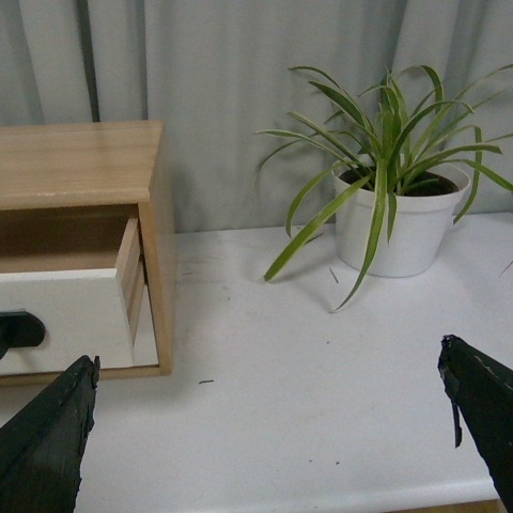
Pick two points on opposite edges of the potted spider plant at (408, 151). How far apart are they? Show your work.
True span ~ 29.1 cm
Edge pixels: (407, 68), (411, 275)
Apparent span = sqrt((411 - 407)**2 + (275 - 68)**2) = 207 px
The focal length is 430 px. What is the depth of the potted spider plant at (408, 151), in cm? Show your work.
Depth = focal length * true span / apparent span = 430 * 29.1 / 207 = 60.4 cm
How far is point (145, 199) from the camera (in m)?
0.344
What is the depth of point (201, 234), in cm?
72.7
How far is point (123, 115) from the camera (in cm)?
58.7
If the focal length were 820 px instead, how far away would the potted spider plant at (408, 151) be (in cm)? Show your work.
Depth = focal length * true span / apparent span = 820 * 29.1 / 207 = 115.3 cm
